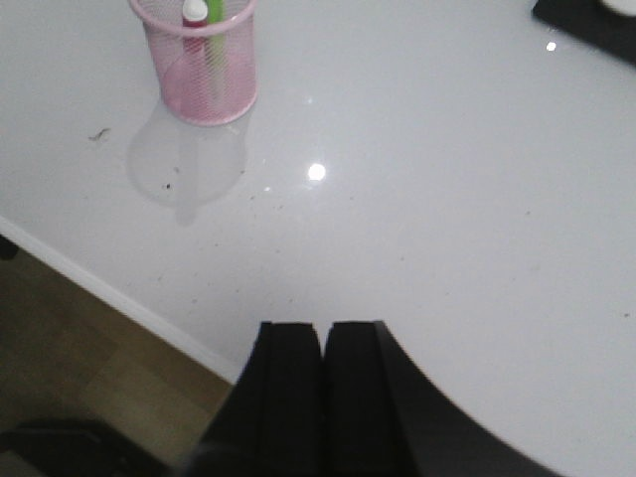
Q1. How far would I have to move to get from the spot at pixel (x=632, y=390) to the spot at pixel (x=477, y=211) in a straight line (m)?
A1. 0.161 meters.

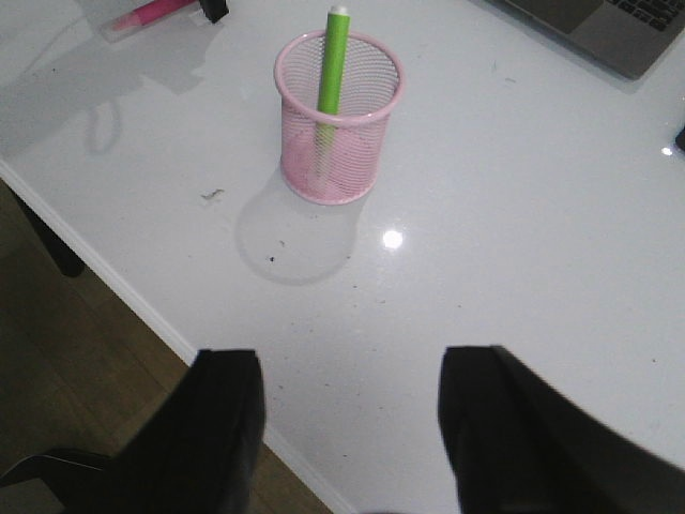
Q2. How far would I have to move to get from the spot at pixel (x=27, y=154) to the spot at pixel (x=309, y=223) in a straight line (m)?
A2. 0.229 meters.

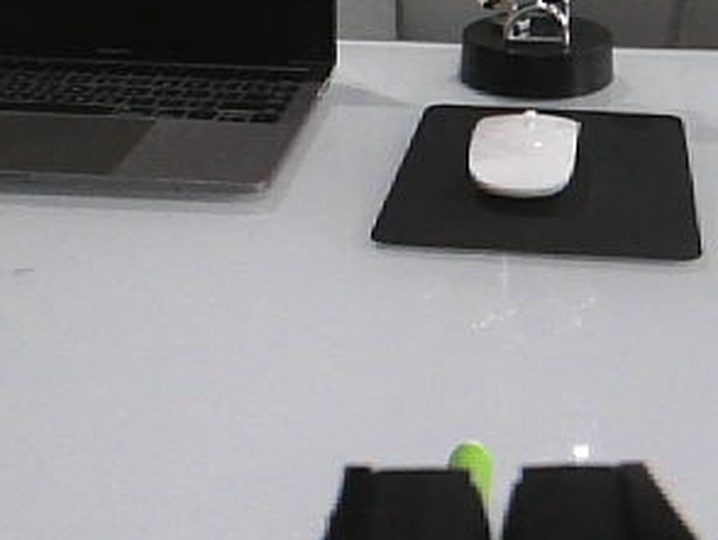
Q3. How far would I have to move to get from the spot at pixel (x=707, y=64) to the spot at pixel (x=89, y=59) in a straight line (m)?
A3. 0.420 meters.

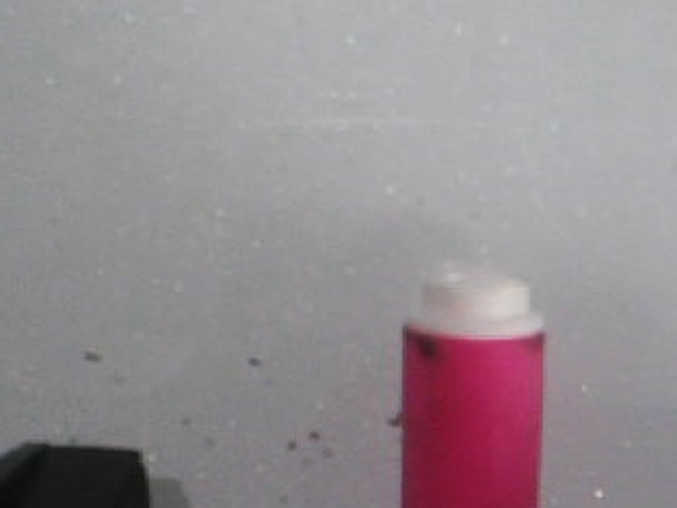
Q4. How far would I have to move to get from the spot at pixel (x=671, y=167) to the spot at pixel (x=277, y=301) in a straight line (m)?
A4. 0.049 meters.

